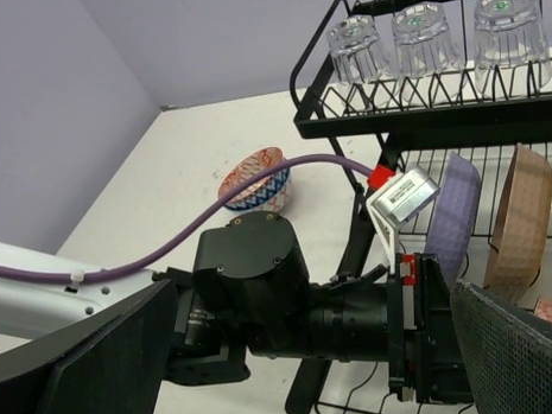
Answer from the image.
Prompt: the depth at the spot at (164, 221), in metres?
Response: Maybe 0.841 metres.

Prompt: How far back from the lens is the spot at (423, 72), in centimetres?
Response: The camera is 40.0 centimetres from the spot at (423, 72).

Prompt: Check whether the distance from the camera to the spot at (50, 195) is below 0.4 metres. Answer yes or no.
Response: No.

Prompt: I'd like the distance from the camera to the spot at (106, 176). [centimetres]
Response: Maybe 108.8 centimetres.

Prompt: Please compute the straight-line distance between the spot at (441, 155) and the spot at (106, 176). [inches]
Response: I'd say 29.9 inches.

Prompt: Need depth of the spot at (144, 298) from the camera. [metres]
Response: Its depth is about 0.125 metres.

